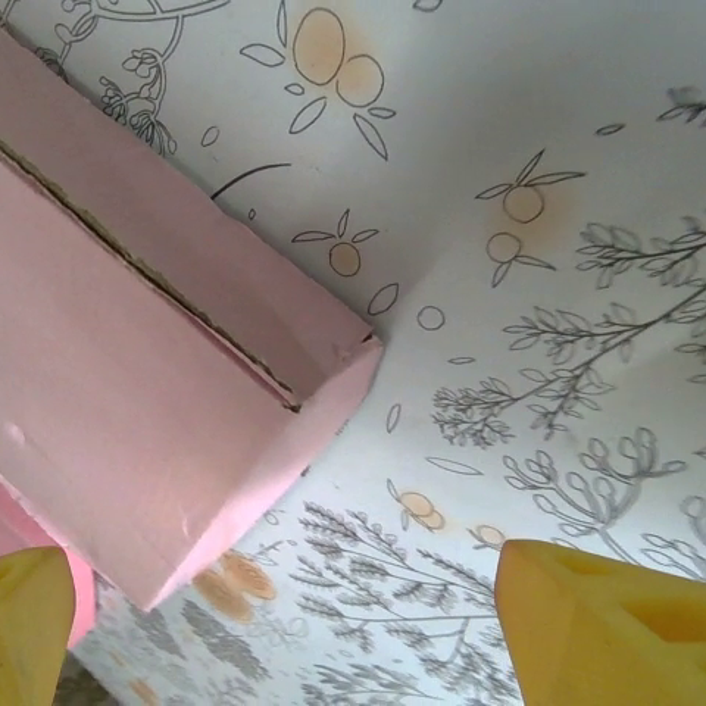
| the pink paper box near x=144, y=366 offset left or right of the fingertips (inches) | 1.3 to the left |
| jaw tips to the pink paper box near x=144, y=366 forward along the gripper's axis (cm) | 5.1 |
